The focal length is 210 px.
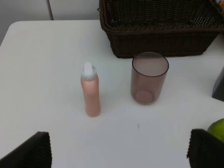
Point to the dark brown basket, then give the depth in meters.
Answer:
[157,31], 0.464 meters

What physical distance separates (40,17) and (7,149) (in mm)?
436

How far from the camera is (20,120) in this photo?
436 mm

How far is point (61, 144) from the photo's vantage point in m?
0.402

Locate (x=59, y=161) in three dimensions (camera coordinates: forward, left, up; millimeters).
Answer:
(381, 93, -139)

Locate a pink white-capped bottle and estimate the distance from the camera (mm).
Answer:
(90, 91), 382 mm

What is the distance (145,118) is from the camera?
17.29 inches

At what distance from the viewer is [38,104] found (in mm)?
463

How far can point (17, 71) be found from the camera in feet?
1.727

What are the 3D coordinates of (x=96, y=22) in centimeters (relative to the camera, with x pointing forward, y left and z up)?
(66.2, 4.7, 18.6)

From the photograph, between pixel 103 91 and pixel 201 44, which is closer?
pixel 103 91

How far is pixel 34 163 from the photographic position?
0.093 metres

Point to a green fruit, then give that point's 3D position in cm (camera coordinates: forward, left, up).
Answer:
(217, 128), at (36.5, -18.0, -7.7)

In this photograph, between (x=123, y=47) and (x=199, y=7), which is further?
(x=199, y=7)

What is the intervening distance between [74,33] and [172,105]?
1.159 ft

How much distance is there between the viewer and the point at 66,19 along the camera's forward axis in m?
0.689

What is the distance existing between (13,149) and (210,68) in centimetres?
47.5

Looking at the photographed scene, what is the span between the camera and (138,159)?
0.382 metres

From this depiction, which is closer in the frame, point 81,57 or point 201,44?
point 201,44

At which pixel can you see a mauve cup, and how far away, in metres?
[148, 77], 0.383 metres

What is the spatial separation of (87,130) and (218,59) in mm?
381
